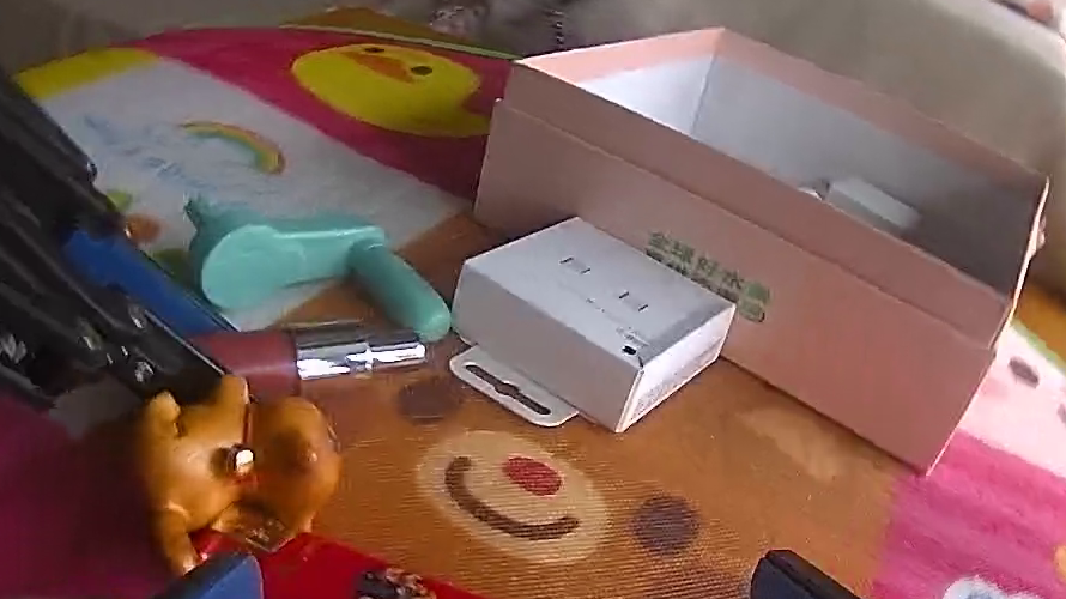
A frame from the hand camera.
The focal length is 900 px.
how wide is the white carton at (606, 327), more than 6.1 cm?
Yes
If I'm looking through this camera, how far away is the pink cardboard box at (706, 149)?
Around 28 cm
